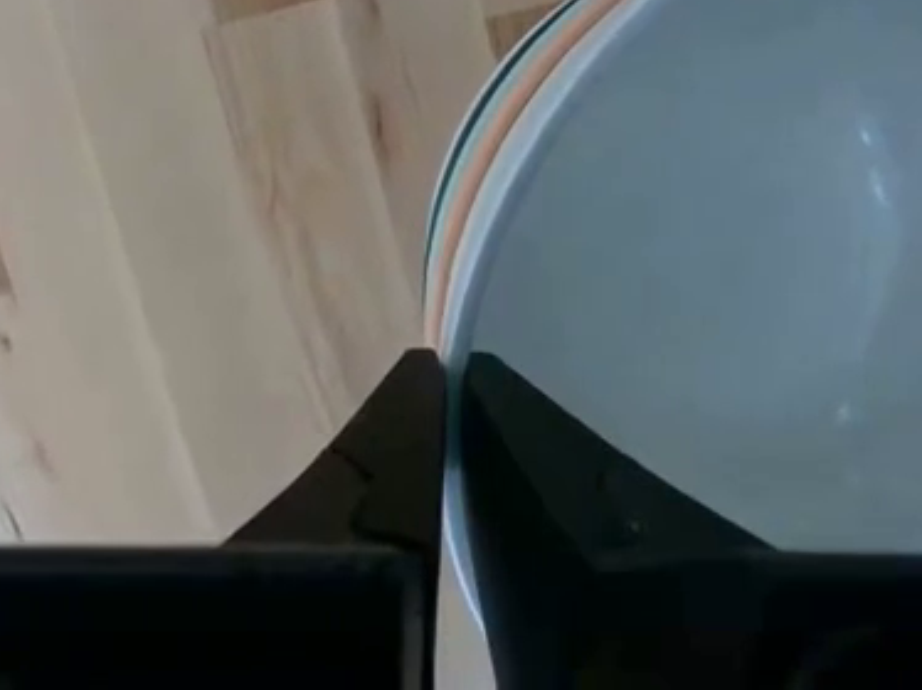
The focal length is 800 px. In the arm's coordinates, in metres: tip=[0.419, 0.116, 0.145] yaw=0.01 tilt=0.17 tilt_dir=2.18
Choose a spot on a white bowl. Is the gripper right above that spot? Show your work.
White bowl: pixel (814, 262)
Spot straight below the gripper: (470, 214)
Gap right in the picture ≈ 0.063 m
Gap up in the picture ≈ 0.009 m (as if seen from straight overhead; perspective puts the point's pixel below the landing spot)
Picture right, in the arm's axes = (cos(yaw), sin(yaw)) = (cos(0.01), sin(0.01)) = (1.000, 0.010)
Picture up, in the arm's axes = (-sin(yaw), cos(yaw)) = (-0.010, 1.000)
Move = gap right × picture right + gap up × picture up = 0.063 × (1.000, 0.010) + 0.009 × (-0.010, 1.000) = (0.063, 0.010) m
Goal = tip + move = (0.419, 0.116) + (0.063, 0.010) = (0.482, 0.126) m
Length of the move = √(0.063² + 0.010²) = 0.064 m
Lined up (within 0.02 m)? 0.064 ≥ 0.02, so no
